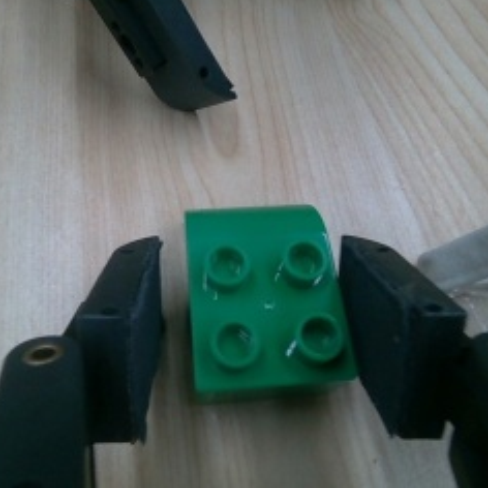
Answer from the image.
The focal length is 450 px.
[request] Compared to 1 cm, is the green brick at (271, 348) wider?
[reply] yes
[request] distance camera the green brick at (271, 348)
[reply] 8.0 cm
